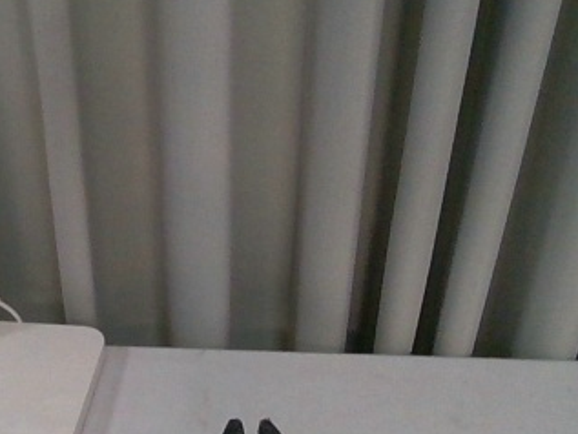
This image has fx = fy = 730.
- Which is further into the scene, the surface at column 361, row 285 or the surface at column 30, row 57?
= surface at column 361, row 285
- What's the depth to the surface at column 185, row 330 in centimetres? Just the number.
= 59.0
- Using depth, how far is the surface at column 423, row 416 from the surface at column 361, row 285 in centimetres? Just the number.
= 12.3
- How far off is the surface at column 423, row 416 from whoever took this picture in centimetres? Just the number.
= 50.3
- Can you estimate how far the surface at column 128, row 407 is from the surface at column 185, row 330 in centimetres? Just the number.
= 11.9
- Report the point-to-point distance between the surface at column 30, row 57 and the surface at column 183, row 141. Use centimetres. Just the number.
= 12.5
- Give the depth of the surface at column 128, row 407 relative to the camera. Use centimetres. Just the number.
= 47.9
